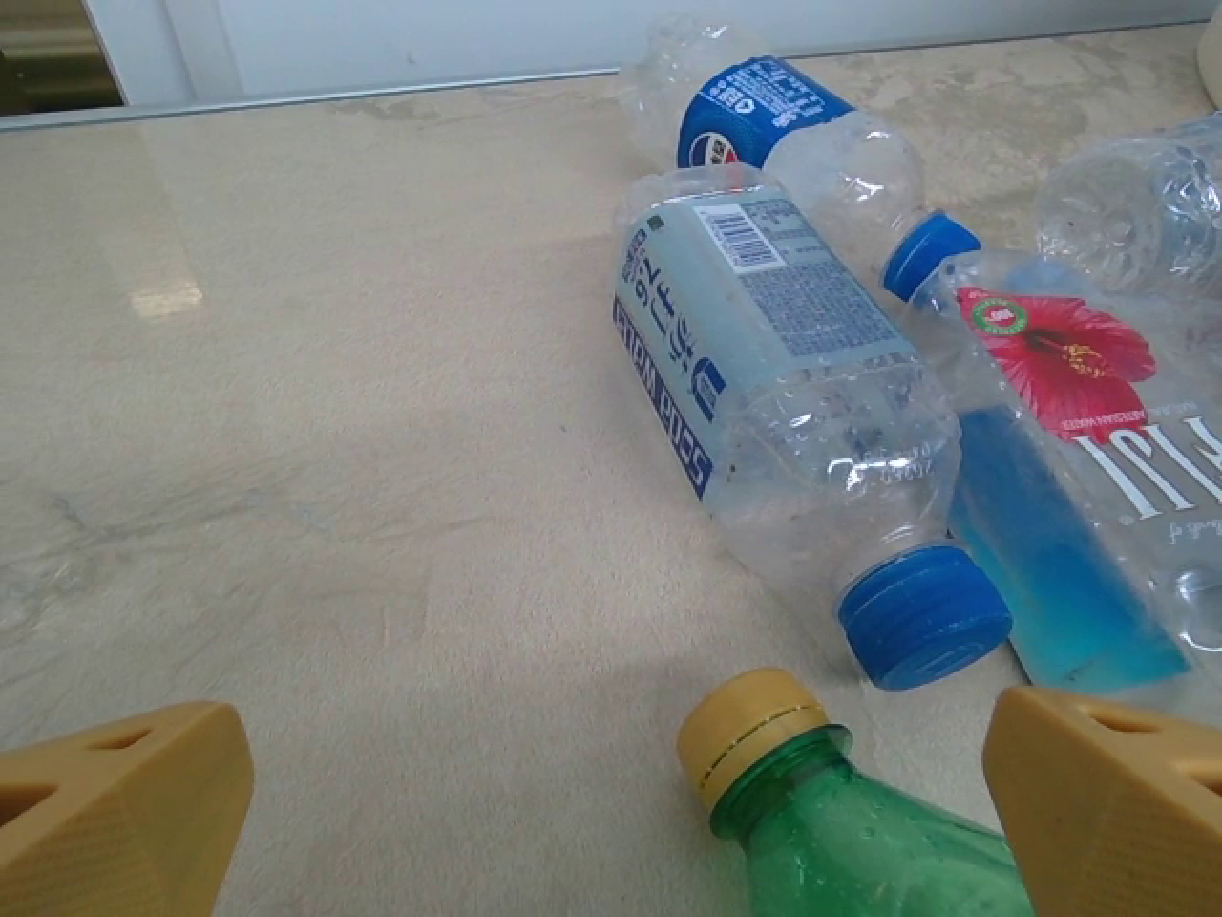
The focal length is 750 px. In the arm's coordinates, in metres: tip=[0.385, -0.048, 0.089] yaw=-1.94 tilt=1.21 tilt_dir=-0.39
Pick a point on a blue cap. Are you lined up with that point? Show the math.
Blue cap: at (923, 616)
Spot straight below the gripper: (589, 879)
Offset right in the image ≈ 0.066 m
Offset up in the image ≈ 0.042 m
Image right, in the arm's axes = (cos(yaw), sin(yaw)) = (cos(-1.94), sin(-1.94)) = (-0.361, -0.933)
Image up, in the arm's axes = (-sin(yaw), cos(yaw)) = (0.933, -0.361)
Move = offset right × image right + offset up × image up = 0.066 × (-0.361, -0.933) + 0.042 × (0.933, -0.361) = (0.015, -0.077) m
New position = tip + move = (0.385, -0.048) + (0.015, -0.077) = (0.400, -0.125) m
Length of the move = √(0.015² + (-0.077)²) = 0.078 m
Lined up (within 0.02 m)? 0.078 ≥ 0.02, so no
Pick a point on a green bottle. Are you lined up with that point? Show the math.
Green bottle: at (837, 845)
Spot straight below the gripper: (589, 879)
Offset right in the image ≈ 0.040 m
Offset up in the image ≈ -0.002 m
Image right, in the arm's axes = (cos(yaw), sin(yaw)) = (cos(-1.94), sin(-1.94)) = (-0.361, -0.933)
Image up, in the arm's axes = (-sin(yaw), cos(yaw)) = (0.933, -0.361)
Move = offset right × image right + offset up × image up = 0.040 × (-0.361, -0.933) + (-0.002) × (0.933, -0.361) = (-0.016, -0.037) m
New position = tip + move = (0.385, -0.048) + (-0.016, -0.037) = (0.369, -0.085) m
Length of the move = √((-0.016)² + (-0.037)²) = 0.040 m
Lined up (within 0.02 m)? 0.040 ≥ 0.02, so no
